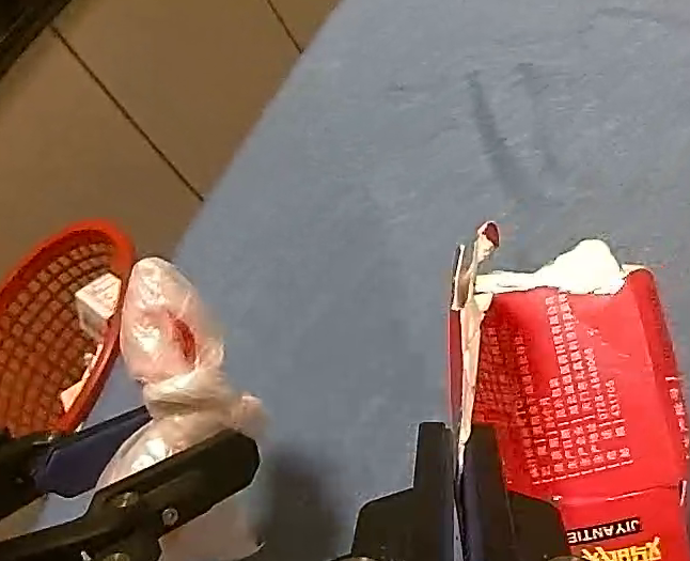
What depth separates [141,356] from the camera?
0.647ft

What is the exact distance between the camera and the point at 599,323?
0.14 meters

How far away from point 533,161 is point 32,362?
419mm

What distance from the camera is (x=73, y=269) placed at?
48.7 centimetres

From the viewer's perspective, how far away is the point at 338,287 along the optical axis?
0.31 metres

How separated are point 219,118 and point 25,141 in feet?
1.30

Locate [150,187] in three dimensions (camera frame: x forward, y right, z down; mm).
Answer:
(1068, -331, -154)

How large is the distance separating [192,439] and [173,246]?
978mm

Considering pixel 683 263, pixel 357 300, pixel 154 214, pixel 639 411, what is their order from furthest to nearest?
pixel 154 214
pixel 357 300
pixel 683 263
pixel 639 411

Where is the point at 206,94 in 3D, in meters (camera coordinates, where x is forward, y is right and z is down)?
(1.136, -0.255, -0.331)

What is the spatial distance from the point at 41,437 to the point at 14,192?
79.5 cm

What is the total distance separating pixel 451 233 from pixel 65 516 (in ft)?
0.71

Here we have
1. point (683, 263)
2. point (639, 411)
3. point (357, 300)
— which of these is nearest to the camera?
point (639, 411)

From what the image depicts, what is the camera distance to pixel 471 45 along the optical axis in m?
0.37

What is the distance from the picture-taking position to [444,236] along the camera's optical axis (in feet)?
0.98

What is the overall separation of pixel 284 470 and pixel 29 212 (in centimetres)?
79.1

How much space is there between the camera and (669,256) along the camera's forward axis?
0.24m

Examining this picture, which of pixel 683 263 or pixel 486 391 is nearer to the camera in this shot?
pixel 486 391

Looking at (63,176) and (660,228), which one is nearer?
(660,228)

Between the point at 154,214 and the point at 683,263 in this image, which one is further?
the point at 154,214

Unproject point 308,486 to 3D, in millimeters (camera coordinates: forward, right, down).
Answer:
(257, -16, 83)

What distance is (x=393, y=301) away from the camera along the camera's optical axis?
0.29 m

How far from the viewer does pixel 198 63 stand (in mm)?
1104
